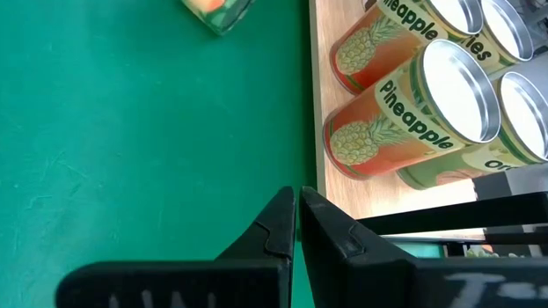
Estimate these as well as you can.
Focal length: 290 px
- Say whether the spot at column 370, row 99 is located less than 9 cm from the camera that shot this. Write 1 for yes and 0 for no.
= 0
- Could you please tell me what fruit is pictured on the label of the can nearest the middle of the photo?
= A pineapple
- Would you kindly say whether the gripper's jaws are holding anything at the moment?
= No, they look empty
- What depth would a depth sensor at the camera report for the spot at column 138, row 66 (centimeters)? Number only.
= 23
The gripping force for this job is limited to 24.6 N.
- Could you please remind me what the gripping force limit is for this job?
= The gripping force limit is 24.6 N.
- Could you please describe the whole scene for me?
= A black gripper reaches in from the bottom of the view over a green surface. On the right, several cans, some labelled as pineapple, sit together on a light wooden surface. Another item is partly visible at the top edge, over the green area.
